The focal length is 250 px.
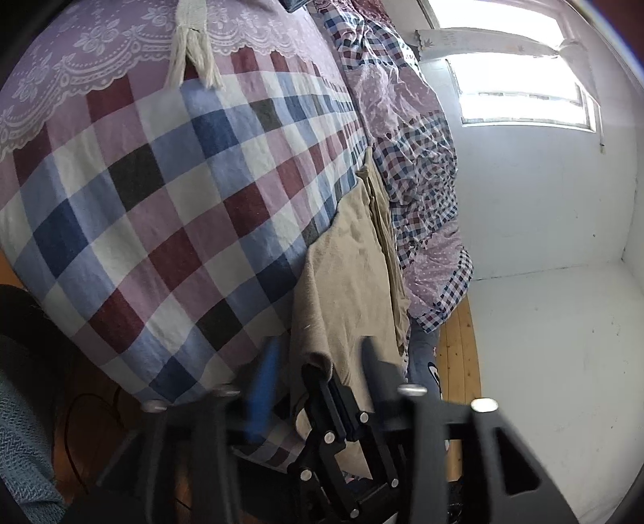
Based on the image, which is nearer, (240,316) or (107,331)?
(107,331)

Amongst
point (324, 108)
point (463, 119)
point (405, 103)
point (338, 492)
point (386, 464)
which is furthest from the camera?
point (463, 119)

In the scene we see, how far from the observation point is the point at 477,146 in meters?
1.08

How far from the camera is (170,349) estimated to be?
4.58 inches

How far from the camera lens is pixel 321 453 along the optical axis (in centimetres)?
12.0

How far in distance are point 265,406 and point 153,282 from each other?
0.08 m

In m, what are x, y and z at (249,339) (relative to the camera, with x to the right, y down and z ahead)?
(-0.045, 0.040, 0.160)

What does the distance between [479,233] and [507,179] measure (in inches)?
17.59

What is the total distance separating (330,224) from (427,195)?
3.034ft

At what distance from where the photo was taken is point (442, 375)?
1203mm

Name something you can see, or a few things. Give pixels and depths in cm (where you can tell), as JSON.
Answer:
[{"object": "purple lace cover", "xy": [100, 48]}, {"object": "beige garment", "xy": [350, 262], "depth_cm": 25.2}, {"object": "white fringed cloth", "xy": [188, 53]}]

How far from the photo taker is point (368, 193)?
0.42 m

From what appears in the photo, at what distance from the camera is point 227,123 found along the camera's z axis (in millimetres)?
115

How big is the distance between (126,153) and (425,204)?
3.598 feet

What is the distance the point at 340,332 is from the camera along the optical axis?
22.3 centimetres

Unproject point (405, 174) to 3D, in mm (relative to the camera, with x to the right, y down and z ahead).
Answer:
(298, -356, 747)

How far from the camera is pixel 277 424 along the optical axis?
0.19 m
